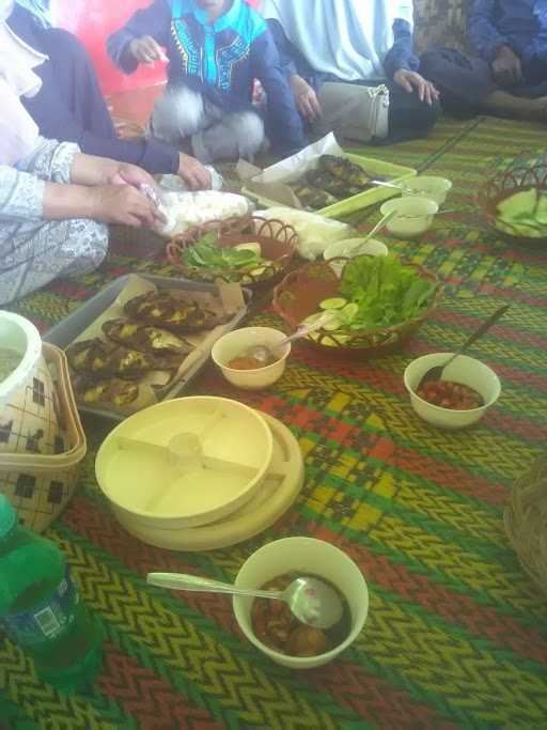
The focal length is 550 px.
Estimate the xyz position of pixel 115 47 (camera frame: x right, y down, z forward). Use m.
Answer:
(-0.65, -1.30, 2.24)

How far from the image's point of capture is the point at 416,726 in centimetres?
59

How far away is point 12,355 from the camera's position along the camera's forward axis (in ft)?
2.72

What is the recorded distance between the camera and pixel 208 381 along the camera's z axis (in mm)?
1100

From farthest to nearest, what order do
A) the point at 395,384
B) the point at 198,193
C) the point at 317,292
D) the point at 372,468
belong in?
the point at 198,193 → the point at 317,292 → the point at 395,384 → the point at 372,468

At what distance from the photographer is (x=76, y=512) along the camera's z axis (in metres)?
0.87

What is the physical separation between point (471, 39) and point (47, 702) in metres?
3.59

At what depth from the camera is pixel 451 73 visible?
9.04 ft

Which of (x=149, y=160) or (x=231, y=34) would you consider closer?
(x=149, y=160)

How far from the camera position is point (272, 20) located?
2795mm

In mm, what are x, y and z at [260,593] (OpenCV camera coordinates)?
(-15, 255, 609)

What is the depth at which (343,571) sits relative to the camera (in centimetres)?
63

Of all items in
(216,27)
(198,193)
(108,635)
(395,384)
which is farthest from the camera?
(216,27)

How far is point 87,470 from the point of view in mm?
934

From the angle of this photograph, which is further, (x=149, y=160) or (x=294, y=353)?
(x=149, y=160)

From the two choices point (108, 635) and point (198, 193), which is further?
point (198, 193)

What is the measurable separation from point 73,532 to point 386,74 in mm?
2852

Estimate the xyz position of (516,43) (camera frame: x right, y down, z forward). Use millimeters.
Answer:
(1272, -1683, 2859)

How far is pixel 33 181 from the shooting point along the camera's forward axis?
144cm

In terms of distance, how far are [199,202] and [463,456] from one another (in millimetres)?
1139

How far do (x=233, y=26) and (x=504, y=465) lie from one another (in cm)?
226

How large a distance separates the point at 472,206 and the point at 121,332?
46.7 inches

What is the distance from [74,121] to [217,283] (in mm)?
978
